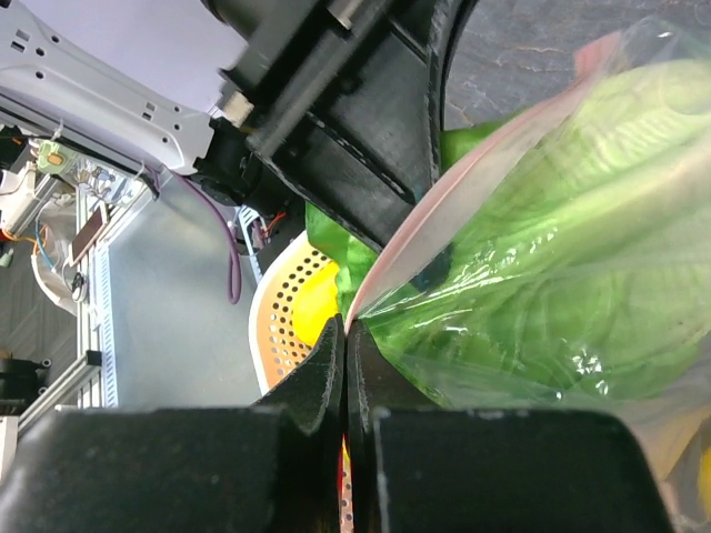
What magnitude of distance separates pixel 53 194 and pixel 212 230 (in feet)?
2.495

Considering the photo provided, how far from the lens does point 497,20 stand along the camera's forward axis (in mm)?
477

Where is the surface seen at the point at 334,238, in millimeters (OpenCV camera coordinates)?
(-7, -12, 172)

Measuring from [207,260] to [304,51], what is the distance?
56.3 centimetres

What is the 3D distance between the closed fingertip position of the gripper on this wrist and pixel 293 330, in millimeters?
320

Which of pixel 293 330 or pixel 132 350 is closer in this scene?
pixel 293 330

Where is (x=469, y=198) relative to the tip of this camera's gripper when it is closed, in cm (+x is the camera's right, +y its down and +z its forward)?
(4.5, -4.7, 1.3)

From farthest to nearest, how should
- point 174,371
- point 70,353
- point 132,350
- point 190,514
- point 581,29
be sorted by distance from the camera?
point 70,353 → point 132,350 → point 174,371 → point 581,29 → point 190,514

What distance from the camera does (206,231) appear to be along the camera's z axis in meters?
0.686

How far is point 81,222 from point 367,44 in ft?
3.523

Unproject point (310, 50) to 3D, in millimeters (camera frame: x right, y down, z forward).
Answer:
(-14, -71, 142)

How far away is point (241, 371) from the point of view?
1.800ft

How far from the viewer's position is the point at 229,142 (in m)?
0.481

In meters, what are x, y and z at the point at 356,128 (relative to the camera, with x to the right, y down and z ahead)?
(0.001, -0.049, 0.152)

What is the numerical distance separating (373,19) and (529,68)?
37.1 cm

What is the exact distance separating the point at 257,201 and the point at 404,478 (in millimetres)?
539

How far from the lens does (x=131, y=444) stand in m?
0.033

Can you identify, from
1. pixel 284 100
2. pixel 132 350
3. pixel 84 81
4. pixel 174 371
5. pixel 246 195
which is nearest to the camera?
pixel 284 100

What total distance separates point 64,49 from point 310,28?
0.351 m

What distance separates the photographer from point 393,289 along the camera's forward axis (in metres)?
0.161

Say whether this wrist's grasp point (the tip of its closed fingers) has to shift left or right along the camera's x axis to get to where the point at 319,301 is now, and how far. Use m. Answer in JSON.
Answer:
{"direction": "left", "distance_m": 0.032}

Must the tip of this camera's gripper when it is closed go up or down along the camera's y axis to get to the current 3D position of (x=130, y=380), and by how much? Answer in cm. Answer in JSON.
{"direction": "down", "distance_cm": 16.1}

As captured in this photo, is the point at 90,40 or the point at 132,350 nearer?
the point at 90,40

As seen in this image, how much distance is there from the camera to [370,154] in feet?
0.510

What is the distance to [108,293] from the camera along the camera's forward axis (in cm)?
81.7

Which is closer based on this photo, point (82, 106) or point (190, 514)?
point (190, 514)

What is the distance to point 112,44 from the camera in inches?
25.62
